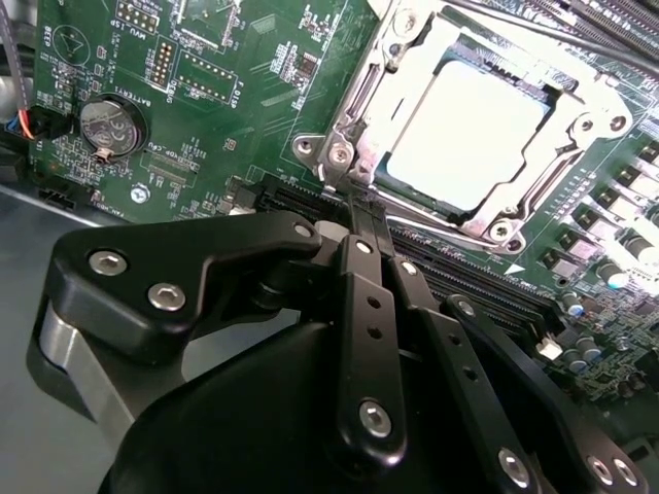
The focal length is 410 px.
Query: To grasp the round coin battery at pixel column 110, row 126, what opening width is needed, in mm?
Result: I'd say 23 millimeters.
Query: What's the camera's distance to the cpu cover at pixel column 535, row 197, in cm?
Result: The depth is 15.1 centimeters.
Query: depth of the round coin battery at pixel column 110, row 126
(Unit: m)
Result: Around 0.144 meters.
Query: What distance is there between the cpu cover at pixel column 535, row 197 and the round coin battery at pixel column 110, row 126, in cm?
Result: 15.7 centimeters or so.
